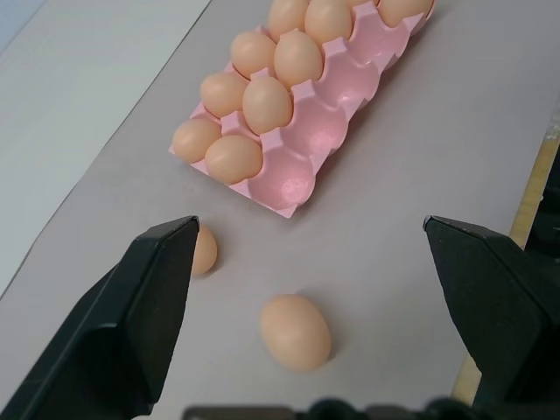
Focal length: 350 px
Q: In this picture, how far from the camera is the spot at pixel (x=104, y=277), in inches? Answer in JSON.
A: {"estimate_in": 2.6}
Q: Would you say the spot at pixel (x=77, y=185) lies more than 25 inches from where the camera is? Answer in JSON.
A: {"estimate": false}
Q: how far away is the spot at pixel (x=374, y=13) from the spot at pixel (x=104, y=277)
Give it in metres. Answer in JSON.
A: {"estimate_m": 0.292}
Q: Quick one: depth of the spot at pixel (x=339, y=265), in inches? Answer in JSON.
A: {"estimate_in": 9.4}
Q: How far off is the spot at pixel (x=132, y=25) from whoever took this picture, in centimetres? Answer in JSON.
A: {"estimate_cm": 46.4}
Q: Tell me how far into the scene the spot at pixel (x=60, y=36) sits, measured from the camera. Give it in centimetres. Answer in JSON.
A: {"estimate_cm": 53.4}
